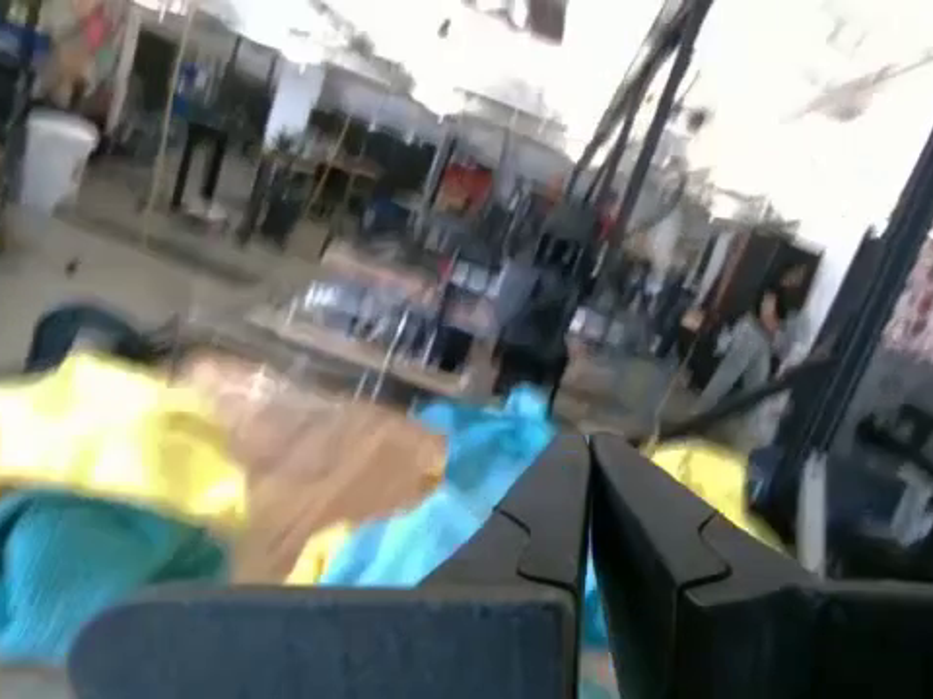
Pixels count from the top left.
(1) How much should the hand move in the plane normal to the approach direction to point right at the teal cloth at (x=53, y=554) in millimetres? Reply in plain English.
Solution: Go 230 millimeters left and 127 millimeters down.
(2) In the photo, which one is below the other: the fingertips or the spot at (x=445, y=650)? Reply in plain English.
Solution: The spot at (x=445, y=650) appears below the fingertips in the photo.
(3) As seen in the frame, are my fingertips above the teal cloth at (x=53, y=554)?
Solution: Yes.
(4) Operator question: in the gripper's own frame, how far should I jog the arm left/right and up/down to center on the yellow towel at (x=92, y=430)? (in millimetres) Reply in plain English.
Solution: Move the gripper 231 millimeters left and 86 millimeters down.
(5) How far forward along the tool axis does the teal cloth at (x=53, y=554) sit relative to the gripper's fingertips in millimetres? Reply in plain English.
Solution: About 138 millimeters along the axis.
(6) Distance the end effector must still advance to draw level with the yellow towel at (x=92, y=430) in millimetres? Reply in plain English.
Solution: About 182 millimeters.
